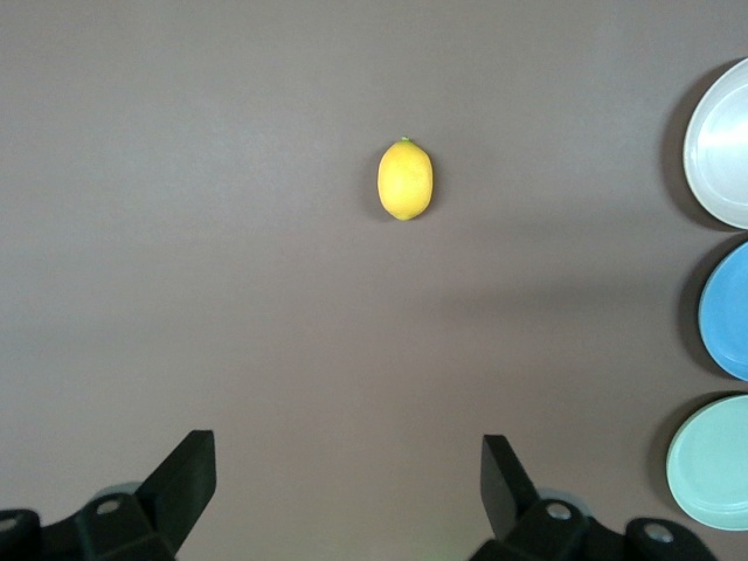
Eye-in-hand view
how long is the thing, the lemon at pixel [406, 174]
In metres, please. 0.094 m
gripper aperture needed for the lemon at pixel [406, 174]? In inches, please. 2.3 in
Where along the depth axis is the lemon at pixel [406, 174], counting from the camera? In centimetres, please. 49.4 cm
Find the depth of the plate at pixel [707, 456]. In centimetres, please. 59.6 cm
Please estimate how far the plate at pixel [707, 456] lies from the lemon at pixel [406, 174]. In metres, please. 0.545 m
